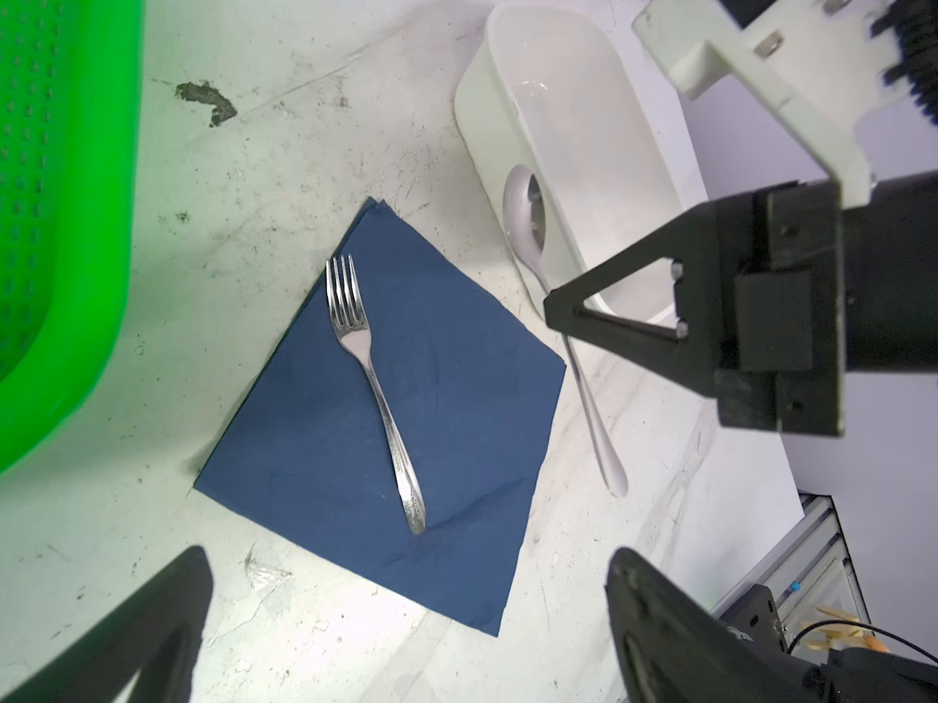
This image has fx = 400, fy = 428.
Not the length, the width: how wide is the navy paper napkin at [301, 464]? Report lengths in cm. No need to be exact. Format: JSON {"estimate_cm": 20}
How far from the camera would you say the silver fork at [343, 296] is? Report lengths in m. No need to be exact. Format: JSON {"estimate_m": 0.25}
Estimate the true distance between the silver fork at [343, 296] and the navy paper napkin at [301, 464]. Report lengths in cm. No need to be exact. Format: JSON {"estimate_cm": 10}
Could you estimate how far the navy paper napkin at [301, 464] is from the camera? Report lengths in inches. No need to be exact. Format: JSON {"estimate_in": 9}
